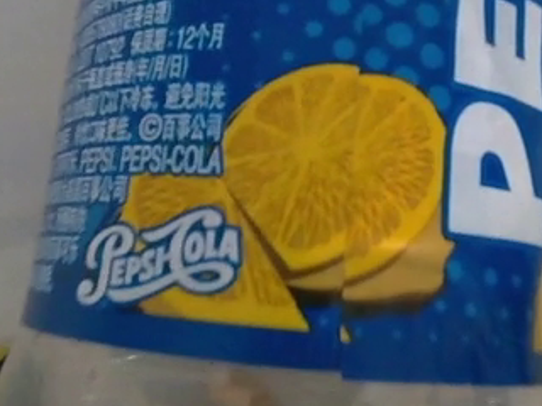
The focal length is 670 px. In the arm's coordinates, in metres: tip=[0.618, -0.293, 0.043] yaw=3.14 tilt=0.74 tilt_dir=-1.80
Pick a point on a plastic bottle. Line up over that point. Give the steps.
Plastic bottle: at (320, 65)
Where the gripper would land: (313, 378)
Gap right in the picture ≈ -0.009 m
Gap up in the picture ≈ 0.028 m
Picture right, in the arm's axes = (cos(yaw), sin(yaw)) = (cos(3.14), sin(3.14)) = (-1.000, 0.002)
Picture up, in the arm's axes = (-sin(yaw), cos(yaw)) = (-0.002, -1.000)
Move = gap right × picture right + gap up × picture up = -0.009 × (-1.000, 0.002) + 0.028 × (-0.002, -1.000) = (0.009, -0.028) m
New position = tip + move = (0.618, -0.293) + (0.009, -0.028) = (0.627, -0.321) m
Distance to move = √(0.009² + (-0.028)²) = 0.029 m
Lined up to begin with (within 0.02 m)? 0.029 ≥ 0.02, so no
